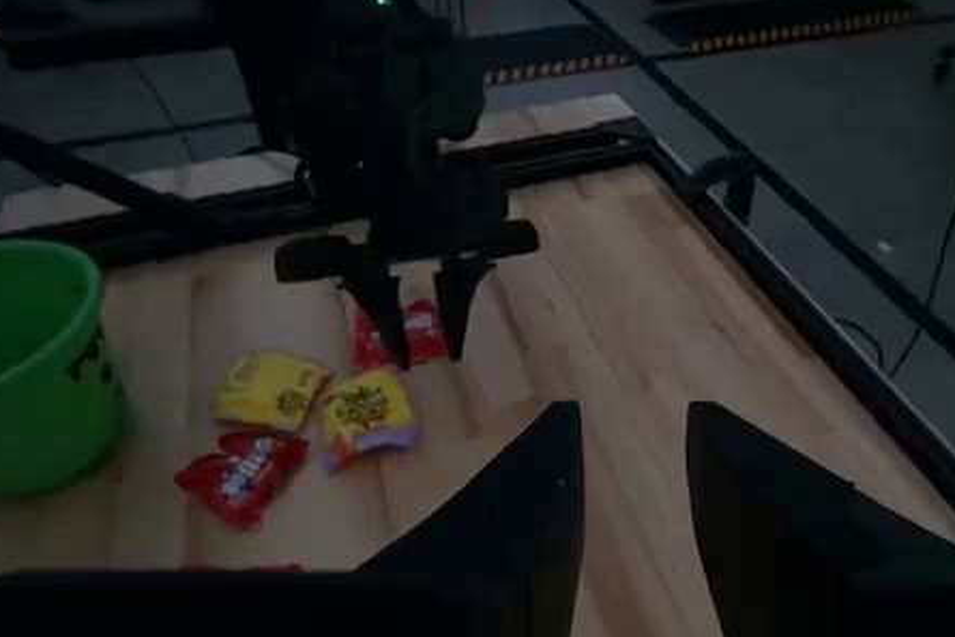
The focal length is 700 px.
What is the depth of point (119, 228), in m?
0.717
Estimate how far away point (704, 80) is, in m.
3.011
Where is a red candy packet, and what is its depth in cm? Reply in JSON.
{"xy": [237, 479], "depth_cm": 49.8}
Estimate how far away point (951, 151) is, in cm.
259.2
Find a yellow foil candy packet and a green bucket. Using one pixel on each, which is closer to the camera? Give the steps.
Yellow foil candy packet: at (365, 406), depth ≈ 55.0 cm
Green bucket: at (3, 400), depth ≈ 42.1 cm
Depths: 42.1 < 55.0
Closer to the camera: green bucket
